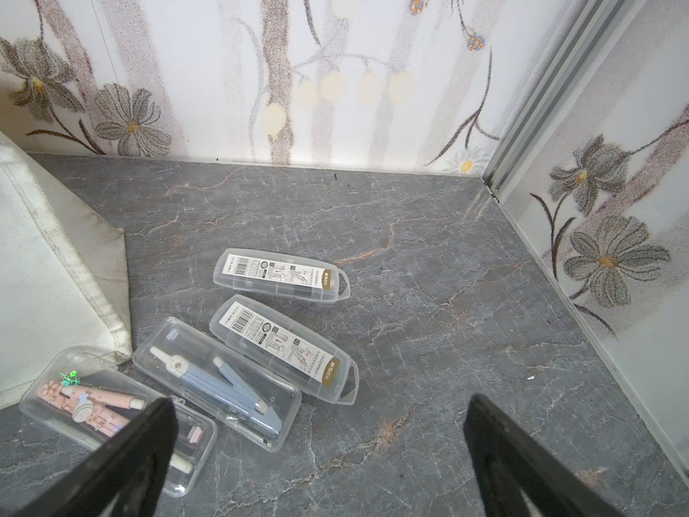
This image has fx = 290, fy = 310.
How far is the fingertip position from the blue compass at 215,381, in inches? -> Around 7.0 inches.
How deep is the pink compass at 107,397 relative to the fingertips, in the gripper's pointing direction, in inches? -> Around 3.5 inches.
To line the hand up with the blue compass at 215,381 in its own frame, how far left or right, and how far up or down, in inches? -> Left by 3.3 inches and down by 4.4 inches.
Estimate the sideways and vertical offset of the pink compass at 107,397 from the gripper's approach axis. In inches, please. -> Left by 6.3 inches and down by 4.1 inches.
